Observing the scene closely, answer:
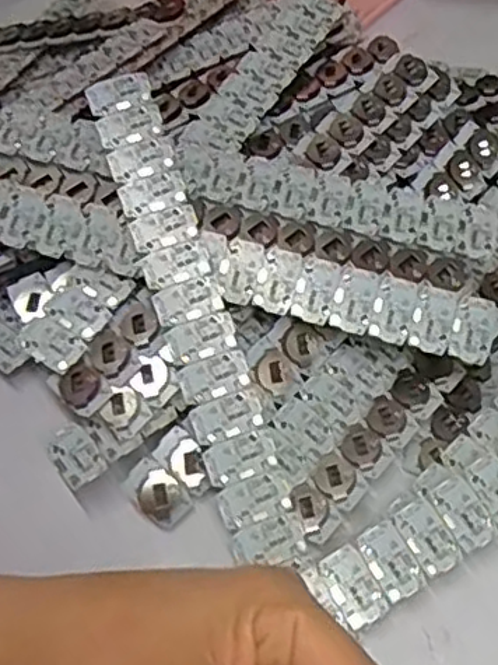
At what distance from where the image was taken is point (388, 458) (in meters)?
0.358

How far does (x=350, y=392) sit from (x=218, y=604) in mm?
153

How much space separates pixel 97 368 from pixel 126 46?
0.670 feet

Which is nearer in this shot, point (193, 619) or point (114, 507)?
point (193, 619)

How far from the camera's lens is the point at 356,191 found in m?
0.381

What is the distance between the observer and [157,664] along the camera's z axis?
0.231 meters

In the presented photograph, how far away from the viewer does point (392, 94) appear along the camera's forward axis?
16.07 inches

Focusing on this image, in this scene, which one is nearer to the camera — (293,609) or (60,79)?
(293,609)

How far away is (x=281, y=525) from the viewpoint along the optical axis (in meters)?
0.339

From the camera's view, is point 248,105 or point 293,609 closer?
point 293,609

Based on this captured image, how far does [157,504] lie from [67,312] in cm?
9.5

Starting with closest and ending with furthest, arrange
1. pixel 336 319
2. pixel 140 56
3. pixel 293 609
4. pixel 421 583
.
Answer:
pixel 293 609
pixel 421 583
pixel 336 319
pixel 140 56

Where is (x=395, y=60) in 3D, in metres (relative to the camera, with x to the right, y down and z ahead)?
(0.080, -0.150, 0.421)

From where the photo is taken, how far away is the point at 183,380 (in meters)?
0.356

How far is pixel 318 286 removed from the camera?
36.1cm

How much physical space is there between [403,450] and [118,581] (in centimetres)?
15.5

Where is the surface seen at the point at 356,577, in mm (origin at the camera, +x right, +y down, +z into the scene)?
(44, 98, 327)

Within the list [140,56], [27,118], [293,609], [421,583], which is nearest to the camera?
[293,609]

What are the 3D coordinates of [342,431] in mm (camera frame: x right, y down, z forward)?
(43, 45, 366)

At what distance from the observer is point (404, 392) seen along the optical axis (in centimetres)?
37.2

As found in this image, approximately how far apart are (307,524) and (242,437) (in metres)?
0.045

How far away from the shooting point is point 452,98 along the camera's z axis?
1.369ft

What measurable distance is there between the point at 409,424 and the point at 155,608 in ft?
0.526
